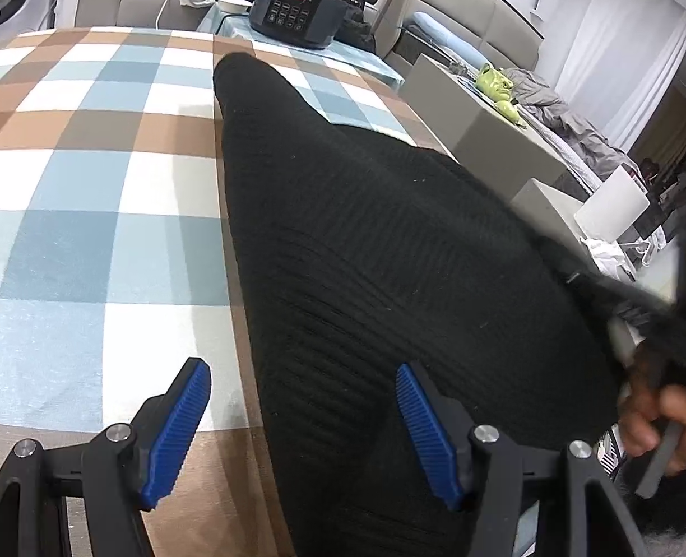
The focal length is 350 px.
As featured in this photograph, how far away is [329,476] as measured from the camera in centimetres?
11.4

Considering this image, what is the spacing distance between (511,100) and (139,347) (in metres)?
1.12

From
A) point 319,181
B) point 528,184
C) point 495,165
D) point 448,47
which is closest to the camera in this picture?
point 319,181

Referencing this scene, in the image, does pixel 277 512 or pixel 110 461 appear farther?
pixel 277 512

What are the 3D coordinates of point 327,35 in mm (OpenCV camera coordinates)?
(-25, -738, 872)

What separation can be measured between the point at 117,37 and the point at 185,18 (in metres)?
1.12

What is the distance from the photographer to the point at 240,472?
0.443 ft

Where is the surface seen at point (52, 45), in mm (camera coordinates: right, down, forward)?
(-390, -332, 267)

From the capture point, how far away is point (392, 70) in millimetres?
1150

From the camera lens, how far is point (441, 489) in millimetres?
69

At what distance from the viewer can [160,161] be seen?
224mm

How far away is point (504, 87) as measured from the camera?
875 mm

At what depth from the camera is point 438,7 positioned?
232.4cm

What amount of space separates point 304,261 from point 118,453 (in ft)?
0.38

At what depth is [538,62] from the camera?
264.2cm

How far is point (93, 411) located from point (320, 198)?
0.522 ft

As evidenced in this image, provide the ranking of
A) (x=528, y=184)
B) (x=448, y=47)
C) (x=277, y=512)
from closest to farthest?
(x=277, y=512), (x=528, y=184), (x=448, y=47)

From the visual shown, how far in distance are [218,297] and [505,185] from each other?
958 millimetres

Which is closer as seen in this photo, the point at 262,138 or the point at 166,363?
the point at 166,363

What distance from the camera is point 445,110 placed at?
84.9 cm

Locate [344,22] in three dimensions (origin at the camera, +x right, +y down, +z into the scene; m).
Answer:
(0.036, -0.994, 1.089)

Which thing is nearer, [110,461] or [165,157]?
[110,461]

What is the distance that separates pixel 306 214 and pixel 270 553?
0.17m
